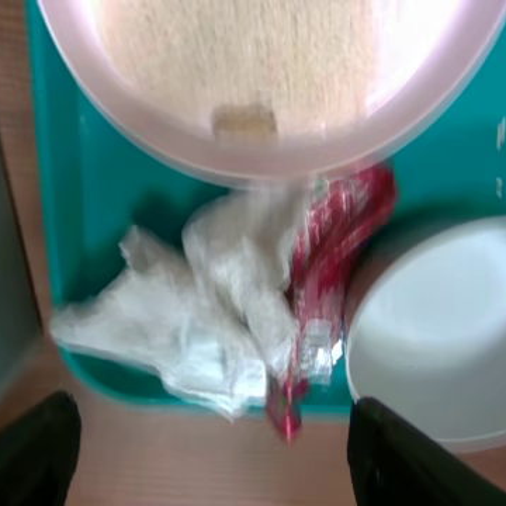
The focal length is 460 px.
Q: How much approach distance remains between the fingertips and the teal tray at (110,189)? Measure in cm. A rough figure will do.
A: About 15 cm.
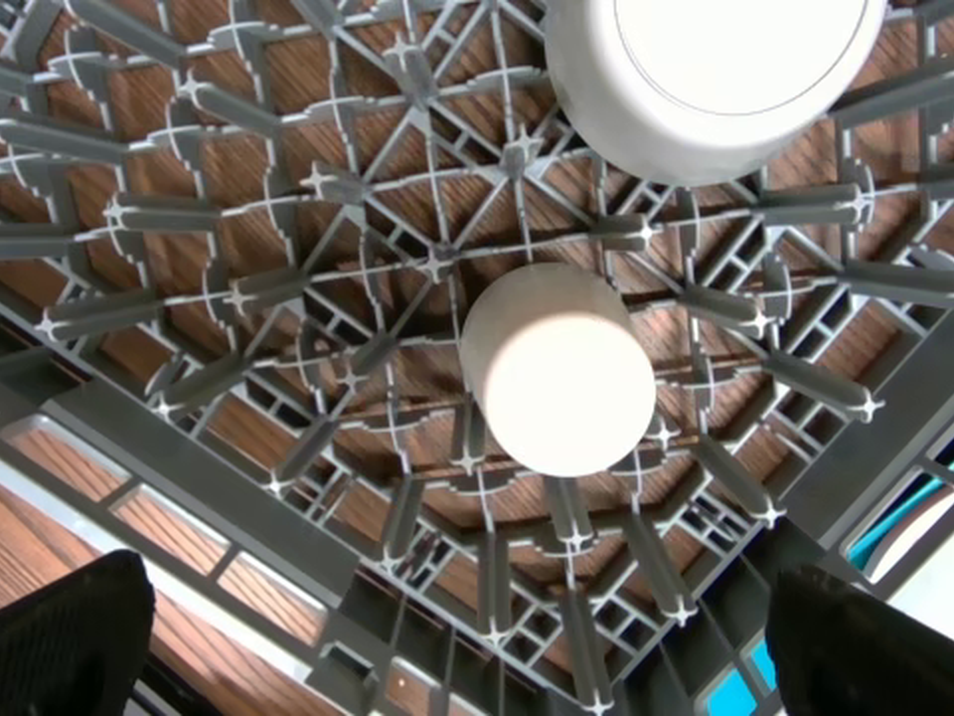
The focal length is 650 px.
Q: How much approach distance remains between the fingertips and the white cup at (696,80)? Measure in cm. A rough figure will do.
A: About 16 cm.
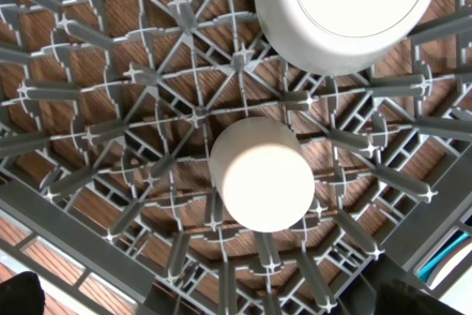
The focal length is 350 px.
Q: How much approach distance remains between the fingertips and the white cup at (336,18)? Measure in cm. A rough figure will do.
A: About 16 cm.
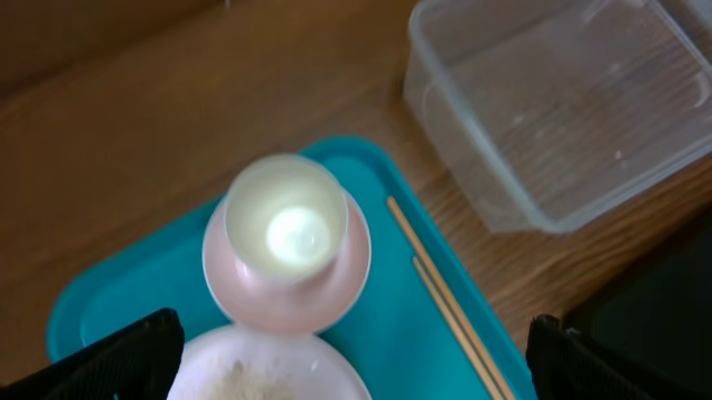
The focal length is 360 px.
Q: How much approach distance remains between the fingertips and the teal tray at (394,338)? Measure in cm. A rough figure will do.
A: About 14 cm.
